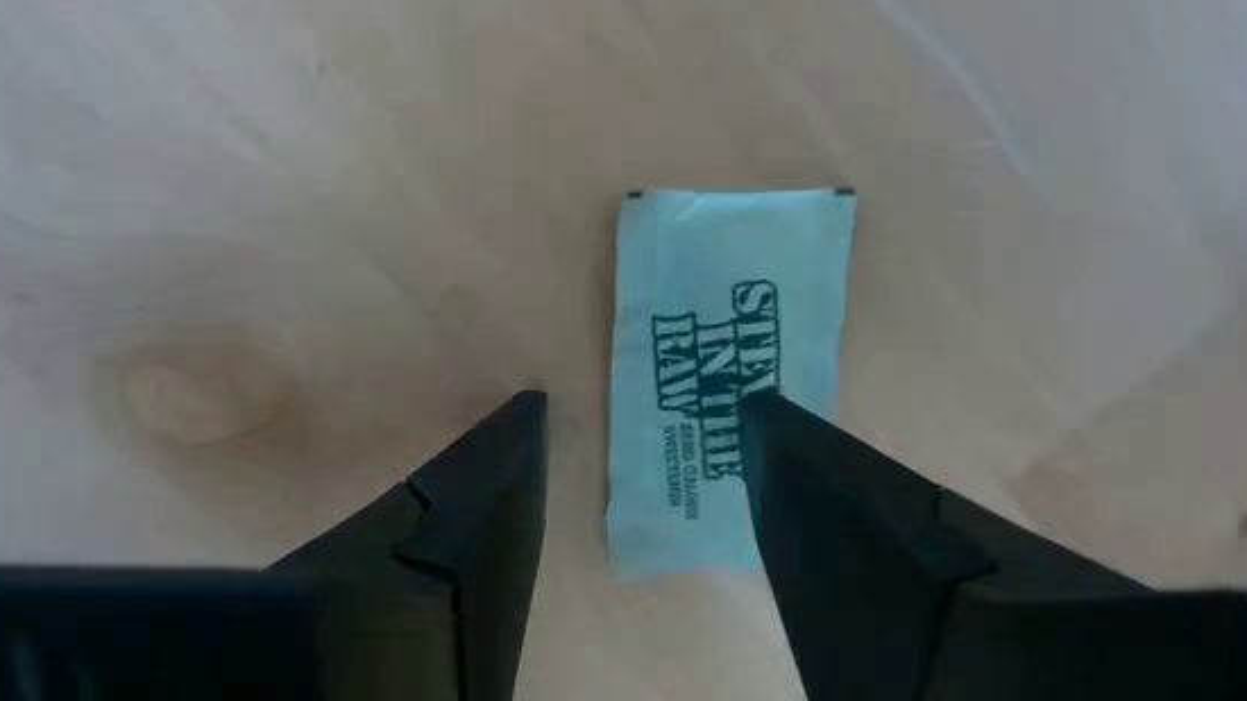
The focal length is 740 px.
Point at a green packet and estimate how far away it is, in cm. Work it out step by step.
Position in the image: (733, 257)
Edges: (721, 567), (738, 193)
Size in the image = √((738 − 721)² + (567 − 193)²) = 374 px
Actual size ≈ 6.0 cm
Depth = focal length × actual size / size in the image = 740 × 6.0 / 374 = 11.9 cm
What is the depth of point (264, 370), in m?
0.11
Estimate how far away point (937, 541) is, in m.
0.06
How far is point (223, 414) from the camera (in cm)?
10.7
